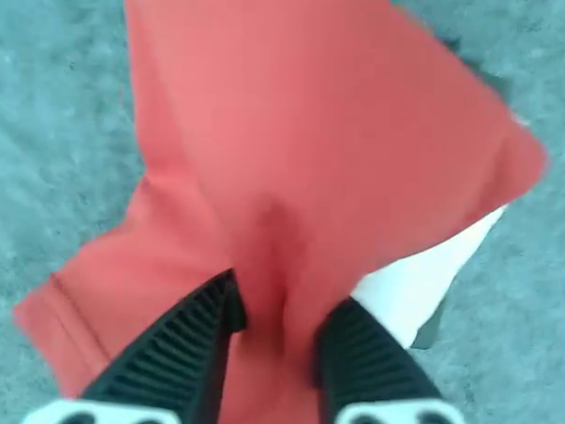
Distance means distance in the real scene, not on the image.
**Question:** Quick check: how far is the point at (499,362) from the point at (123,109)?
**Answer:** 0.284 meters

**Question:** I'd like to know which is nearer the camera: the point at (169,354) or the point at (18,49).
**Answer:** The point at (169,354)

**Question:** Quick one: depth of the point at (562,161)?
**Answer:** 0.266 meters

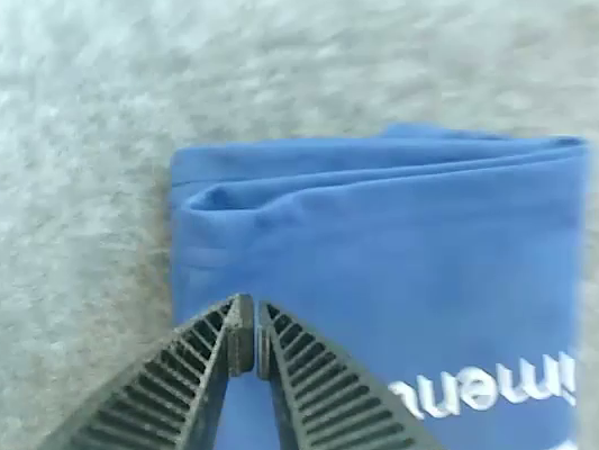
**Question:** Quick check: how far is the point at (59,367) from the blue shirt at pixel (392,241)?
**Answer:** 0.130 meters

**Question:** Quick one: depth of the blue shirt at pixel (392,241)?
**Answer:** 0.163 meters

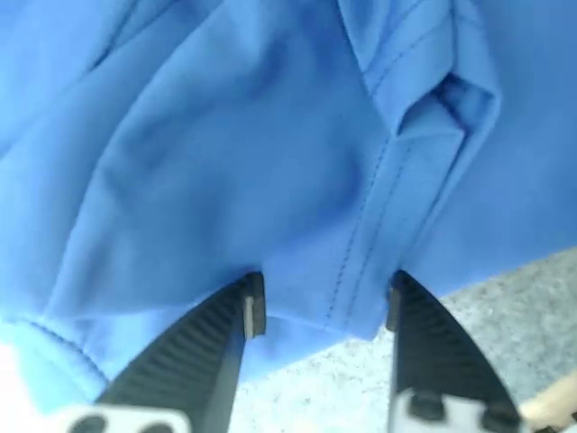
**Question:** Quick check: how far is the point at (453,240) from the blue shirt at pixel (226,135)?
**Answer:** 0.076 meters

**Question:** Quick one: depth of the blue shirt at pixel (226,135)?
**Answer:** 0.114 meters

